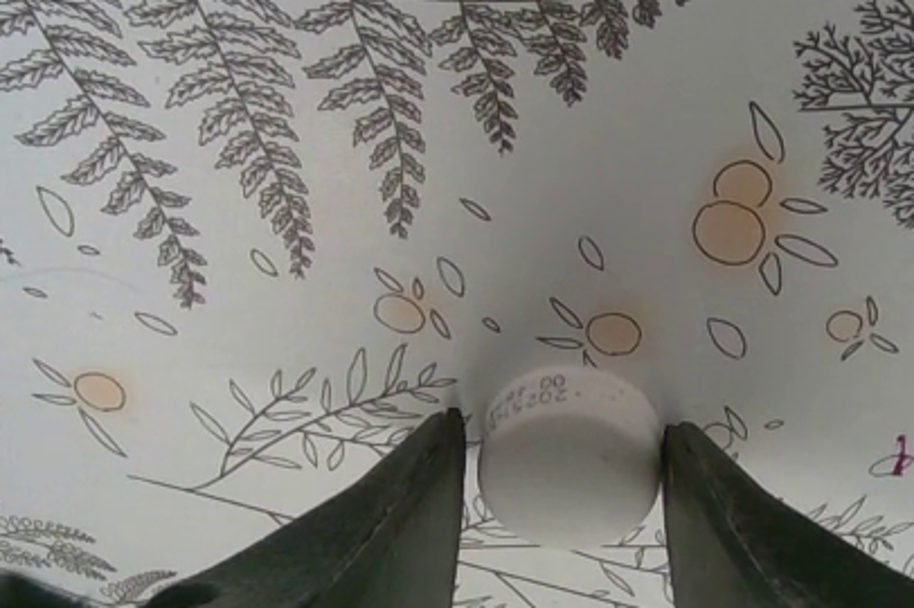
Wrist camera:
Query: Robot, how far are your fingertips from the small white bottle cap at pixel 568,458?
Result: 12 millimetres
